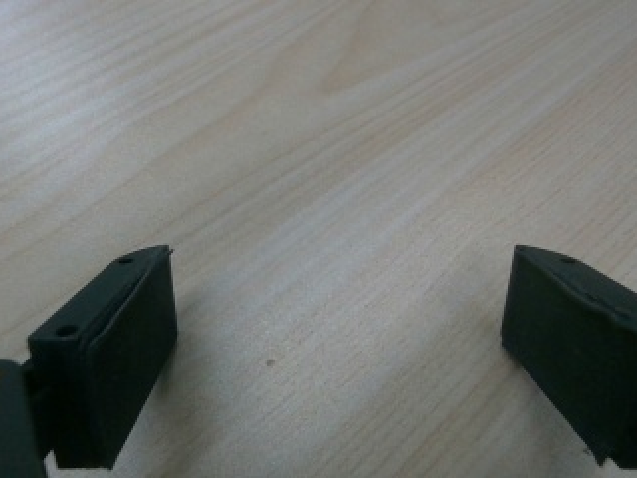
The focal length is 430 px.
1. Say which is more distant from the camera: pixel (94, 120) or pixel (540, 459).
Pixel (94, 120)
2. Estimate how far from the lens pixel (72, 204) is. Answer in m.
0.120 metres
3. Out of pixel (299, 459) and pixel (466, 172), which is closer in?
Pixel (299, 459)
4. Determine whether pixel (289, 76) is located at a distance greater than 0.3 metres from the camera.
No
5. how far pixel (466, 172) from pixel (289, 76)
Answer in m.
0.068 metres
